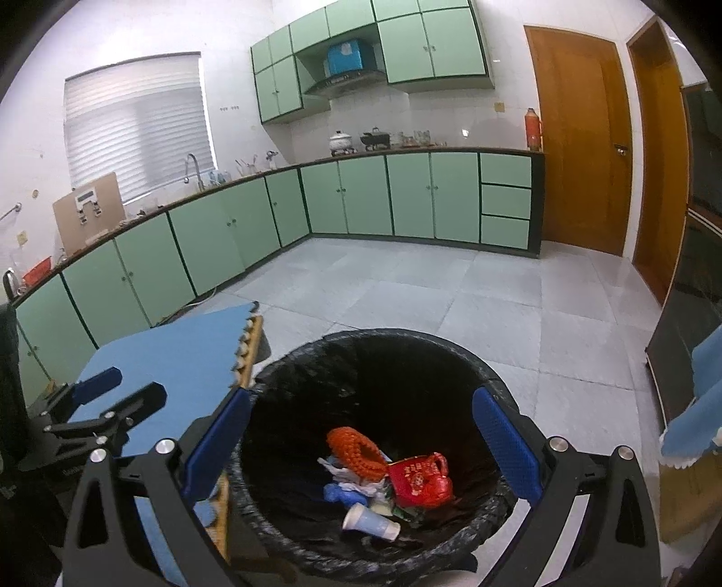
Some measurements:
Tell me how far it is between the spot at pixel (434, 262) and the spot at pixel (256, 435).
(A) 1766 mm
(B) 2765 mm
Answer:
(A) 1766 mm
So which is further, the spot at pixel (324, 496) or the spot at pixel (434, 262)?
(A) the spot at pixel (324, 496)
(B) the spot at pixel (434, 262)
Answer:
(B) the spot at pixel (434, 262)
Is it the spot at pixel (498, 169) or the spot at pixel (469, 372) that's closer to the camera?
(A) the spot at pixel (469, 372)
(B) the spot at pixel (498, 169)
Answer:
(A) the spot at pixel (469, 372)
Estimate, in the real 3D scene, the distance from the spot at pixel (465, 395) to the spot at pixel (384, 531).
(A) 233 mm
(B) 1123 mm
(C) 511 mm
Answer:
(A) 233 mm
